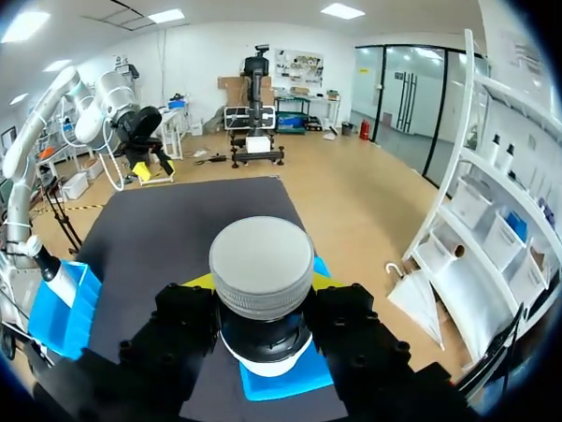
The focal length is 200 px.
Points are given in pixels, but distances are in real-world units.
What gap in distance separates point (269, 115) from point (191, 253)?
11.140 feet

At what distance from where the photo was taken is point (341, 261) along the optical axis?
138.6 cm

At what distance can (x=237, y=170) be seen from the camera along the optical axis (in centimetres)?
238.6

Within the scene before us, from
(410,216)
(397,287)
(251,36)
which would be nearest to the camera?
(397,287)

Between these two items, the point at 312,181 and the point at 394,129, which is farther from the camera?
the point at 394,129

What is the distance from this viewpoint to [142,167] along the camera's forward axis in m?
0.314

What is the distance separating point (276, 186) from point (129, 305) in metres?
0.583

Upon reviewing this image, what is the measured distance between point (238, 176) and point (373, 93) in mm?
3571

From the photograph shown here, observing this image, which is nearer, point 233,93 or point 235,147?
point 235,147

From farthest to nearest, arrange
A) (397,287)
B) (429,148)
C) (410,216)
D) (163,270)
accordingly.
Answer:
1. (429,148)
2. (410,216)
3. (397,287)
4. (163,270)

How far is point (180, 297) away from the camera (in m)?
0.069

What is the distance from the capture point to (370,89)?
350.9 cm

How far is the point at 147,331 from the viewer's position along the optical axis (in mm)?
48

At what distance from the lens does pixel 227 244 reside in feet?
0.227

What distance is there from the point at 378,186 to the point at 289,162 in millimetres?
1232

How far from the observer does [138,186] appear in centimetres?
193.5

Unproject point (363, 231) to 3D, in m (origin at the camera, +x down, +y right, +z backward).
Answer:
(0.188, 0.728, -1.644)

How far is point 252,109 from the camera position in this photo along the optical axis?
87.72 inches

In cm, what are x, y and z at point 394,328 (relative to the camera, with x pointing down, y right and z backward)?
(73.8, 70.3, -91.5)

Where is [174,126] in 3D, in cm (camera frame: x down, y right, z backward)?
(-123.8, -158.0, -243.8)

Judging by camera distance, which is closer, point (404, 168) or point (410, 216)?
point (410, 216)

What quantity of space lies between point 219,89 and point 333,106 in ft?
8.649

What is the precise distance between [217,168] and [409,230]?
2331mm
